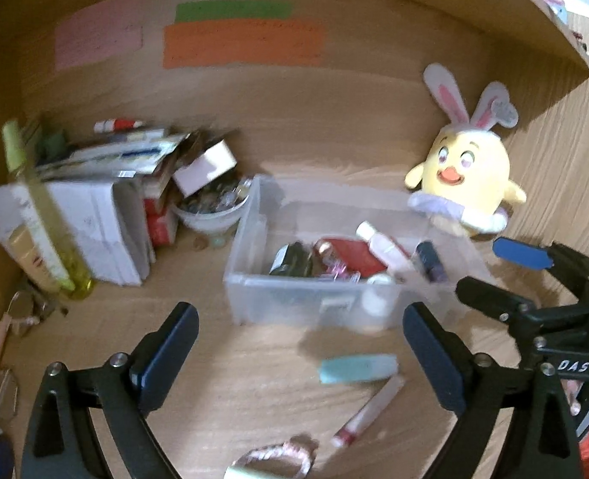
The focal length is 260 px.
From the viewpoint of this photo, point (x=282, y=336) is 24.2 cm away.
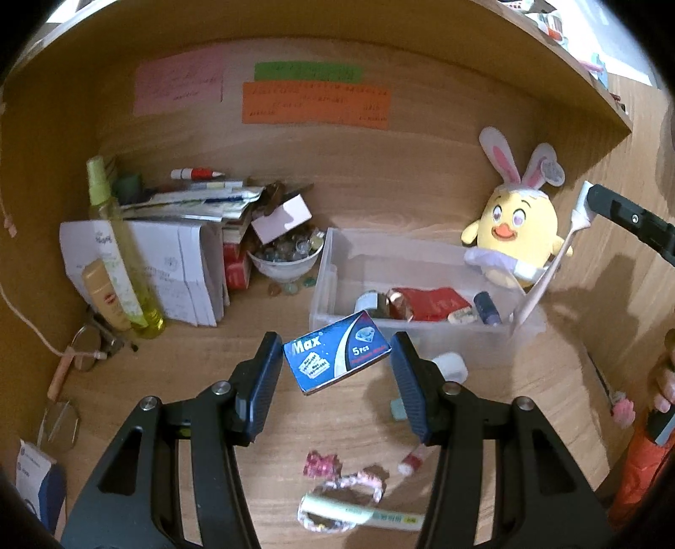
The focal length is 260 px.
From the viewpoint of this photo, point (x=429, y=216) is 43.3 cm away.
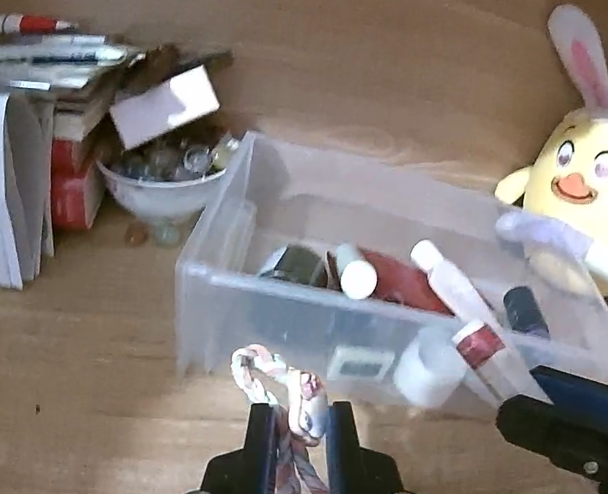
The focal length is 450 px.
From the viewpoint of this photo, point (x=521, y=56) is 37.2 cm away.
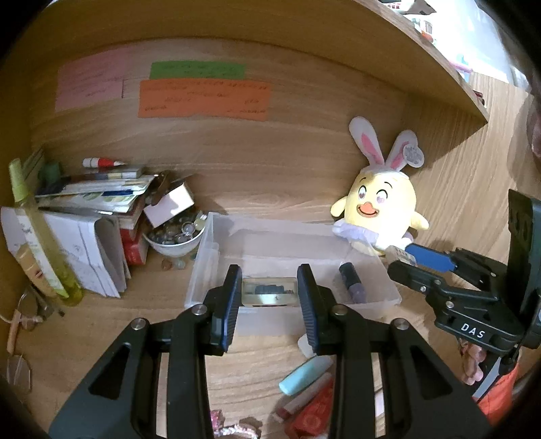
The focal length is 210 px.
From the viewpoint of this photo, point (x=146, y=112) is 24.8 cm away.
